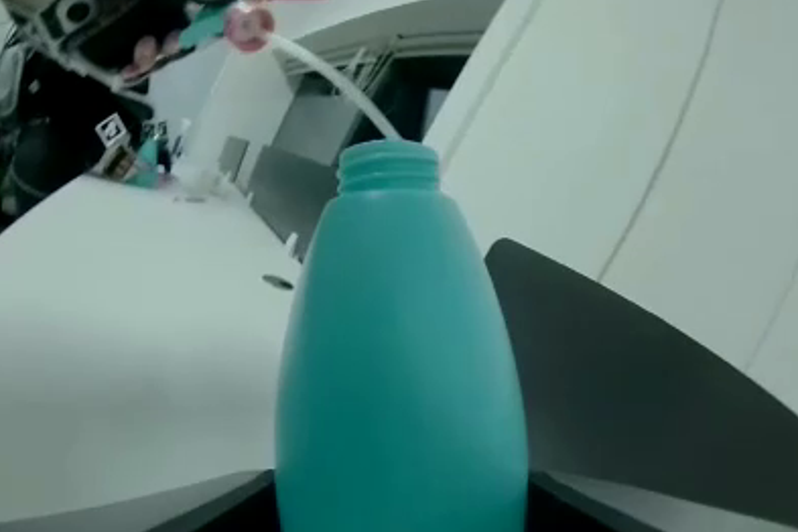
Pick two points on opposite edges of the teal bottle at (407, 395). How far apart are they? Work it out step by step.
Physical span ≈ 7.0 cm
Endpoints: (279, 395), (518, 395)
Span in the image = 518 − 279 = 239 px
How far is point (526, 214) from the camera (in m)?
0.587
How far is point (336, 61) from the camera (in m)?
1.433
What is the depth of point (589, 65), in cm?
50.6
